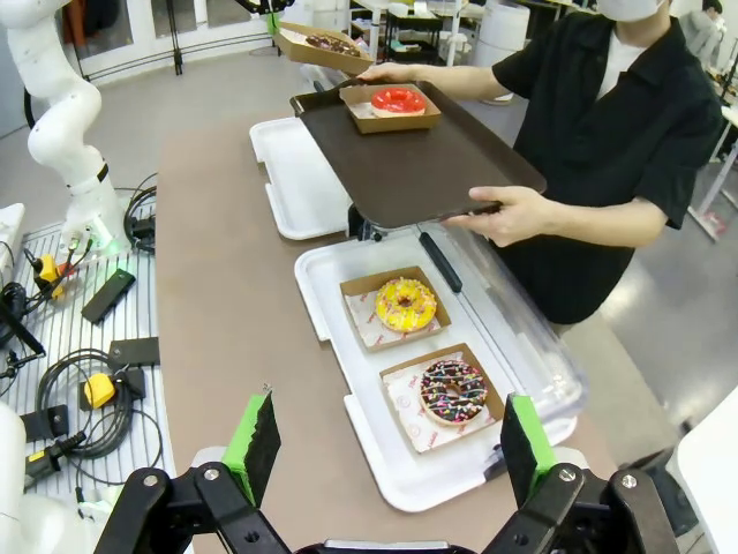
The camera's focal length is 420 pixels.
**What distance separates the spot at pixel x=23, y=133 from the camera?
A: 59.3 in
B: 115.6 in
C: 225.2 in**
B

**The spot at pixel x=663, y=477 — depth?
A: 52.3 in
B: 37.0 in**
B

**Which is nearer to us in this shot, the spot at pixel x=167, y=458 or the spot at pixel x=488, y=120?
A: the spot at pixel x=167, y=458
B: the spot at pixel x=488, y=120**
A

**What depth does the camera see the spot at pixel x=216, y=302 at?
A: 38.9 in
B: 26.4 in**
B

